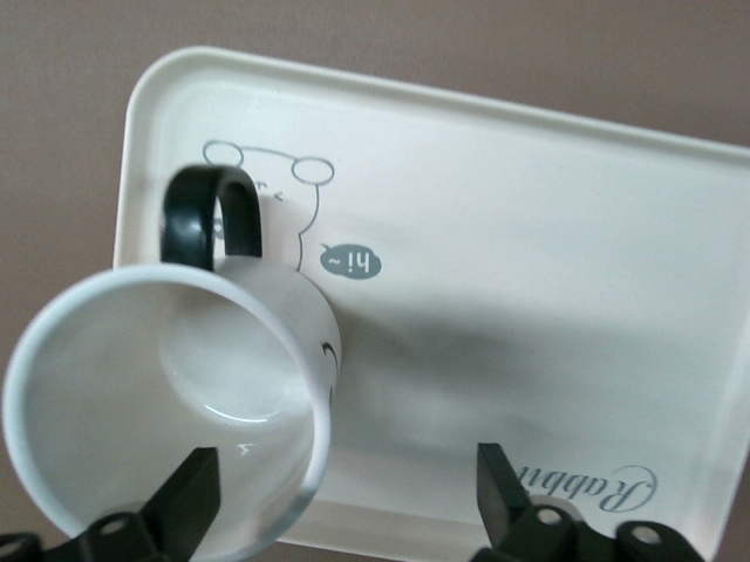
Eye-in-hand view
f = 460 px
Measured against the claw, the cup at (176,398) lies left.
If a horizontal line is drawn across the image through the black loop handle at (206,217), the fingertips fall below it.
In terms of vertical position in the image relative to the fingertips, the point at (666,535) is further down.
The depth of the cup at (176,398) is 200 mm.
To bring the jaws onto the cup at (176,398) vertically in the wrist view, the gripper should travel 9 mm up.
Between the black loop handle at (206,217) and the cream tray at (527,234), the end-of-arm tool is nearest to the black loop handle.
